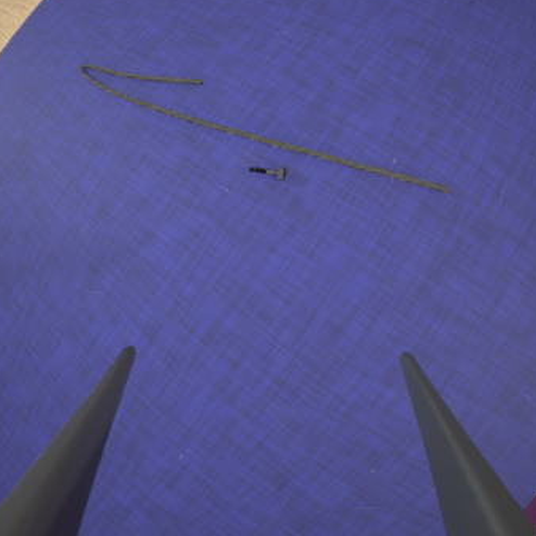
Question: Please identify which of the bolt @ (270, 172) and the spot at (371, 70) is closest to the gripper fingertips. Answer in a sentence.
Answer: My pick is the bolt @ (270, 172).

